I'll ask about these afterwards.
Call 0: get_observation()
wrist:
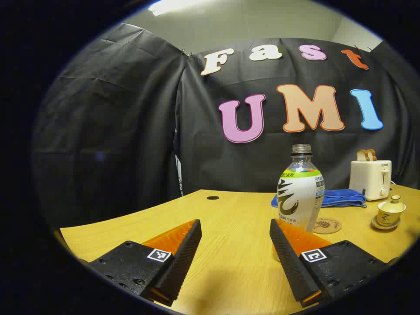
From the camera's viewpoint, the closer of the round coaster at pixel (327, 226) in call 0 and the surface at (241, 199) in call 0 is the round coaster at pixel (327, 226) in call 0.
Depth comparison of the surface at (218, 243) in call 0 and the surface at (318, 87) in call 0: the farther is the surface at (318, 87) in call 0.
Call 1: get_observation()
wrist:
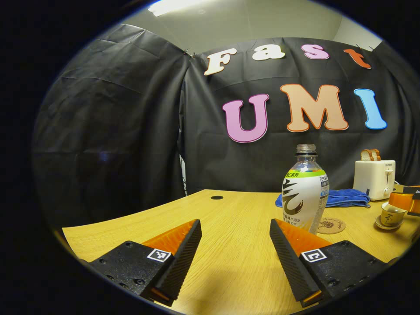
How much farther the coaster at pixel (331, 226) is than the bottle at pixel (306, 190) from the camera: 43 millimeters.
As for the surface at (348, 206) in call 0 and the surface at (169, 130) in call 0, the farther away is the surface at (169, 130) in call 0.
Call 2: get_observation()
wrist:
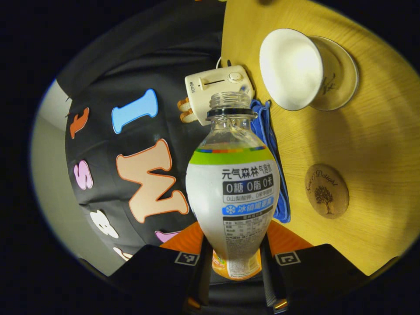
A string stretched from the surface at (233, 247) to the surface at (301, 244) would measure 49 millimeters.
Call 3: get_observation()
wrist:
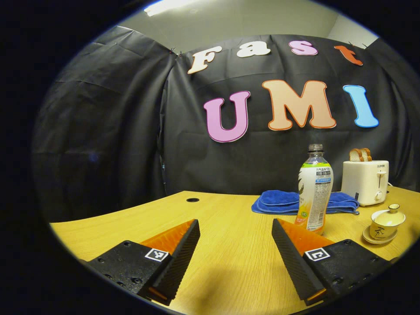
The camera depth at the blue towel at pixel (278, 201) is 374 millimeters.
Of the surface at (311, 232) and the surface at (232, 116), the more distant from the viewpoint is the surface at (232, 116).
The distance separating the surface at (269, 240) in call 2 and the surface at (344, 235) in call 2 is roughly 162 millimeters.
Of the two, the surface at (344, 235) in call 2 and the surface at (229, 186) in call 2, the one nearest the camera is the surface at (229, 186) in call 2.
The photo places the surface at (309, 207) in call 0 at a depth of 142 millimeters.
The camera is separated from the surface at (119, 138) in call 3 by 665 millimeters.
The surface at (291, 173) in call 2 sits 240 millimeters from the camera.
